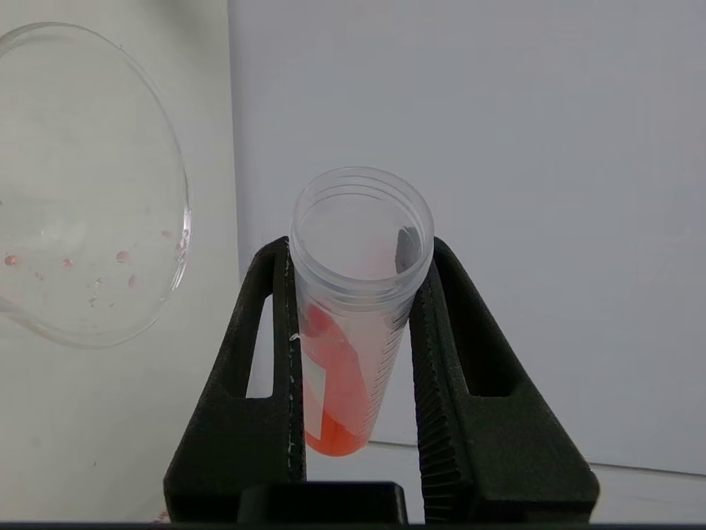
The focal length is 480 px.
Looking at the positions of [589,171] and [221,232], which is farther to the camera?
[221,232]

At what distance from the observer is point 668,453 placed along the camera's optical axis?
342 millimetres

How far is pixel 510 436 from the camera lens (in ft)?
0.25

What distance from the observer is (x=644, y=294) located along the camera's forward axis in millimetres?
339

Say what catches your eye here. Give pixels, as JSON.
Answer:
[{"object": "clear test tube", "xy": [345, 346]}, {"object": "beaker", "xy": [59, 192]}]

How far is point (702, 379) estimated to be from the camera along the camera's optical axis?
334 millimetres

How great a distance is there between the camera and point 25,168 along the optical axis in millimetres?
205

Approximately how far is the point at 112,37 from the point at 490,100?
254 mm

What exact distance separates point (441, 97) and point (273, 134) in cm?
13.7

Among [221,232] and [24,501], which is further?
[221,232]

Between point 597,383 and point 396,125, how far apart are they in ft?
0.78

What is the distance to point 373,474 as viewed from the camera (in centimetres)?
39.7

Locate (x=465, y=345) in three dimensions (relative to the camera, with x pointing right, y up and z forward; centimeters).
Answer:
(2.3, -1.7, 10.1)

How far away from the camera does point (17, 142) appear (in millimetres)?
202

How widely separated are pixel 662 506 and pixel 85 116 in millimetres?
443

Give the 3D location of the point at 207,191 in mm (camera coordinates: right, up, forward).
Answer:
(-111, 56, 356)

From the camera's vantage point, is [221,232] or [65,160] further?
[221,232]

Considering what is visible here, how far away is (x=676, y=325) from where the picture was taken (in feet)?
1.10
